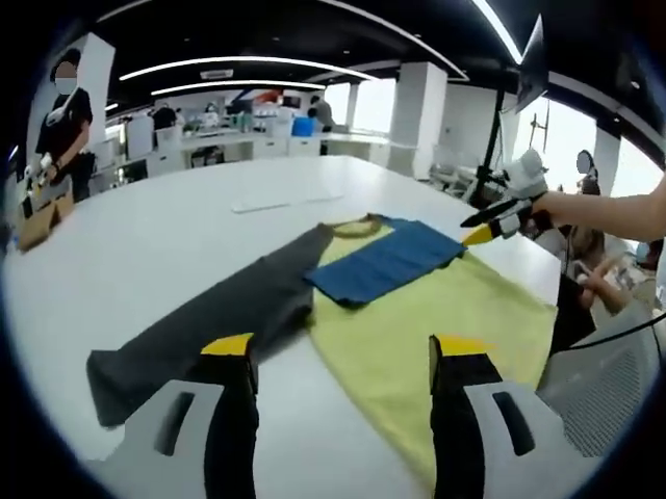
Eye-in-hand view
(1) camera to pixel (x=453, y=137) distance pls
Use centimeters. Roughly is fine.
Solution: 385 centimeters from the camera.
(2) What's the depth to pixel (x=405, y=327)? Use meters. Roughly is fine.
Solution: I'd estimate 0.23 meters.
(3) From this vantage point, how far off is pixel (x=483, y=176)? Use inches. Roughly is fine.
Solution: About 31 inches from the camera.
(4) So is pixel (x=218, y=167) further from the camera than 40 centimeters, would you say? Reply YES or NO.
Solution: YES.
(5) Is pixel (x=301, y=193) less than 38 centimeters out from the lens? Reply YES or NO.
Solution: NO.
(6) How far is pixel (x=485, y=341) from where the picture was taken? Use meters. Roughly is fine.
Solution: Roughly 0.21 meters.
